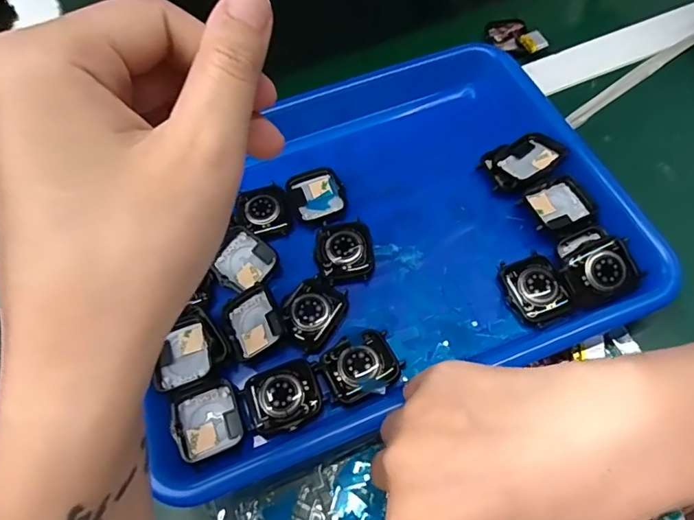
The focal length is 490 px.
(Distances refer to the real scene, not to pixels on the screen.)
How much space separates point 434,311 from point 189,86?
22.0 centimetres

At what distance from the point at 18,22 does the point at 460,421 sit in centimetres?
94.3

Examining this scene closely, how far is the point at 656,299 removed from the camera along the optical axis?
282mm

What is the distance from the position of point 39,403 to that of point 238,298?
0.20 m

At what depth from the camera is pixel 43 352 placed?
0.380 ft

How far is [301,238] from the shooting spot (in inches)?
13.41

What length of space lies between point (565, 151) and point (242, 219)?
23.0cm

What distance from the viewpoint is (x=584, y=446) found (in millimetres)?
161

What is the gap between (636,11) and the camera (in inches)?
37.21

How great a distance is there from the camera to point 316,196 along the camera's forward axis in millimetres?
358

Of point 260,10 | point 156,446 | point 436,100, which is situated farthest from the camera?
point 436,100

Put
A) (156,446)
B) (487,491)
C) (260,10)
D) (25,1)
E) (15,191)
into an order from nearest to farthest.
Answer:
(15,191) < (260,10) < (487,491) < (156,446) < (25,1)

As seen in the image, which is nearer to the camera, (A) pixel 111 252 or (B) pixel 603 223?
(A) pixel 111 252

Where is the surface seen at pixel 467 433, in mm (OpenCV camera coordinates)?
(45, 65, 183)

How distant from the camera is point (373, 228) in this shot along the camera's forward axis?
342 mm

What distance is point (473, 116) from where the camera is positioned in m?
0.38

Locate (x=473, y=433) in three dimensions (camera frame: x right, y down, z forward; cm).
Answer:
(4.7, 6.4, 18.1)

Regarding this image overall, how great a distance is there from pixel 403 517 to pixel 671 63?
422mm

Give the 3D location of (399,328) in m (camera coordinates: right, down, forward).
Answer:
(0.033, 0.043, 0.308)

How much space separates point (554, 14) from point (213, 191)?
3.680 ft

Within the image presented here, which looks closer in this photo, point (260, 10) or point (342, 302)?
point (260, 10)

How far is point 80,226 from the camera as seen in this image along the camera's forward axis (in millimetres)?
114

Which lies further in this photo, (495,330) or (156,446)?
(495,330)
